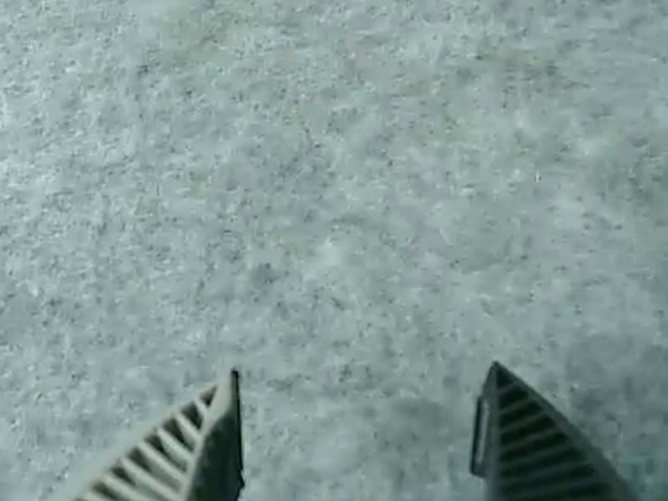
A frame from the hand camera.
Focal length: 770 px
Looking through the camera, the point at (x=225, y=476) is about 0.115 metres away.
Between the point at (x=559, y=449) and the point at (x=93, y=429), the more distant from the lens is the point at (x=93, y=429).
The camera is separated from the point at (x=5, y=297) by 0.179 metres.
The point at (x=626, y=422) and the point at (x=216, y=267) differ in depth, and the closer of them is the point at (x=626, y=422).
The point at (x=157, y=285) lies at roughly 0.173 metres from the camera.
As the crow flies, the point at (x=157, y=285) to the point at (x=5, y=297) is 0.038 metres.
